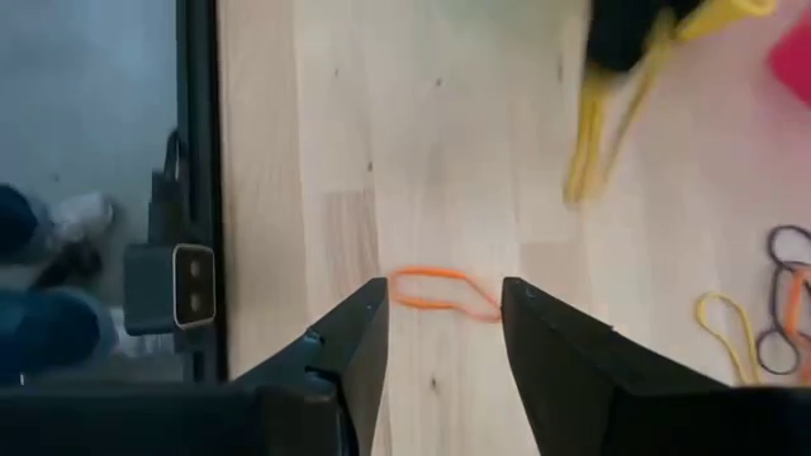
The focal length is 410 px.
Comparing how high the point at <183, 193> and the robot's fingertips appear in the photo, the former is higher.
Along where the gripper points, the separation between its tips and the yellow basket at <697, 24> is 21.5 centimetres.
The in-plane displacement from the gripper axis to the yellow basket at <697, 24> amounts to 18.9 centimetres to the right and 8.9 centimetres up.
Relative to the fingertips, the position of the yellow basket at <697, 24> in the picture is higher.
